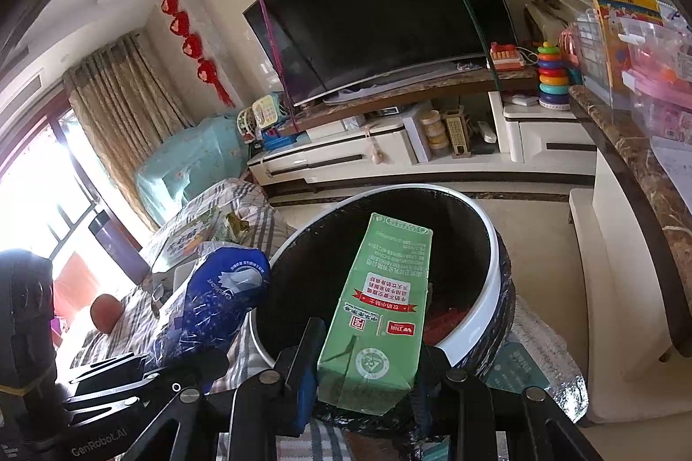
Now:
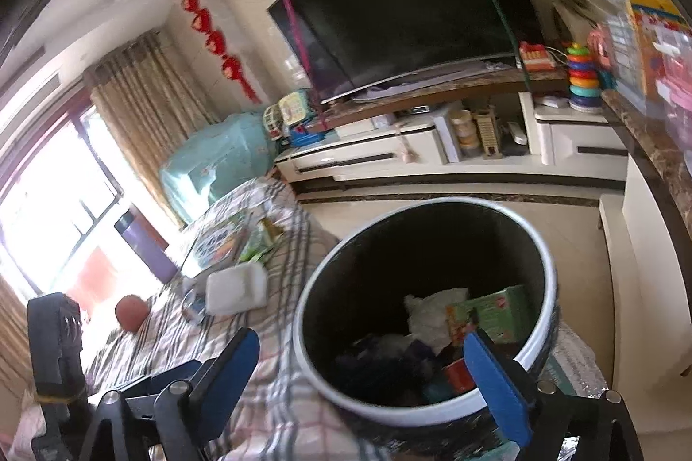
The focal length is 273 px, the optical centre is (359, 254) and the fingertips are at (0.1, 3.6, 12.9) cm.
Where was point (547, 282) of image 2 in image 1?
[492, 258]
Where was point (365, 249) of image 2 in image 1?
[323, 237]
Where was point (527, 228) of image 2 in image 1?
[476, 207]
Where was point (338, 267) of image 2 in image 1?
[294, 254]
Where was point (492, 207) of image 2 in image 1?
[443, 190]
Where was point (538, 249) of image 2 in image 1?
[485, 226]
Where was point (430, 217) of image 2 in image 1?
[386, 204]
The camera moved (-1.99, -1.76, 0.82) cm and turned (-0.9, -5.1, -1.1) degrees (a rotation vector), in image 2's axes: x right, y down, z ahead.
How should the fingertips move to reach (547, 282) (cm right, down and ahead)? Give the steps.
Match in image 1: (492, 258)
Lens distortion: too large to triangulate
Depth ≈ 13.6 cm
Right of the camera ≈ 11.4 cm
Down from the camera ≈ 1.7 cm
From the fingertips = (right, down, depth) - fingertips = (11.4, 1.7, 13.6) - (0.1, 3.6, 12.9) = (11.3, -1.9, 0.7) cm
Would the fingertips close on that exact spot? no
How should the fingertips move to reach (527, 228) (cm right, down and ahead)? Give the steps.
Match in image 1: (476, 207)
Lens distortion: noticeable, but triangulation still works here
Corrected for the turn = (476, 207) rotated by (0.9, 5.1, 1.1) degrees = (507, 203)
Disparity in y = 203 - 228 = -25 px
Pixels from centre = 203 - 254 = -51 px
Depth = (focal length * move down - pixels from centre * move ahead) / disparity = (273 * (-1.76) - (-51) * 0.82) / (-25) = (-480.48 - (-41.82)) / (-25) = -438.66 / (-25) = 17.5 cm
Right of the camera ≈ 12.6 cm
Down from the camera ≈ -1.9 cm
From the fingertips = (right, down, depth) - fingertips = (12.6, -1.9, 17.5) - (0.1, 3.6, 12.9) = (12.5, -5.5, 4.6) cm
Would the fingertips close on that exact spot? no
